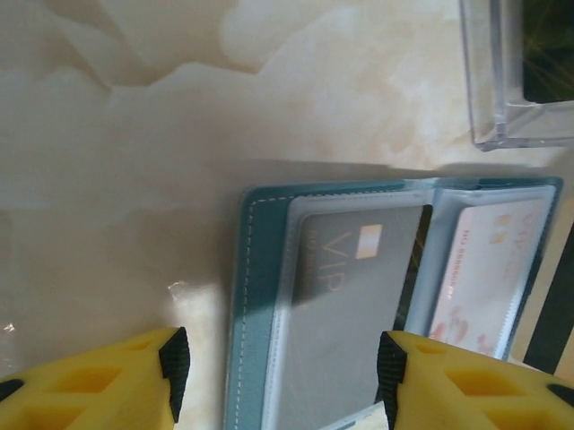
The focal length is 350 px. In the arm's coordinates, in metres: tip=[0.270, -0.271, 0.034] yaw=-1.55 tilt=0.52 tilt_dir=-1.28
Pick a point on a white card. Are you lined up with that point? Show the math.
White card: at (497, 236)
Where the gripper would land: (268, 327)
Error right in the picture ≈ 0.099 m
Error up in the picture ≈ 0.011 m
Picture right, in the arm's axes = (cos(yaw), sin(yaw)) = (cos(-1.55), sin(-1.55)) = (0.021, -1.000)
Picture up, in the arm's axes = (-sin(yaw), cos(yaw)) = (1.000, 0.021)
Move = error right × picture right + error up × picture up = 0.099 × (0.021, -1.000) + 0.011 × (1.000, 0.021) = (0.013, -0.099) m
Target = tip + move = (0.270, -0.271) + (0.013, -0.099) = (0.283, -0.370) m
Length of the move = √(0.013² + (-0.099)²) = 0.100 m
Lined up (within 0.02 m)? 0.100 ≥ 0.02, so no
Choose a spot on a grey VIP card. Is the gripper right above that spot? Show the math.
Grey VIP card: at (353, 255)
Where the gripper would land: (268, 327)
Error right in the picture ≈ 0.029 m
Error up in the picture ≈ 0.016 m
Picture right, in the arm's axes = (cos(yaw), sin(yaw)) = (cos(-1.55), sin(-1.55)) = (0.021, -1.000)
Picture up, in the arm's axes = (-sin(yaw), cos(yaw)) = (1.000, 0.021)
Move = error right × picture right + error up × picture up = 0.029 × (0.021, -1.000) + 0.016 × (1.000, 0.021) = (0.017, -0.029) m
Target = tip + move = (0.270, -0.271) + (0.017, -0.029) = (0.287, -0.300) m
Length of the move = √(0.017² + (-0.029)²) = 0.034 m
Lined up (within 0.02 m)? 0.034 ≥ 0.02, so no
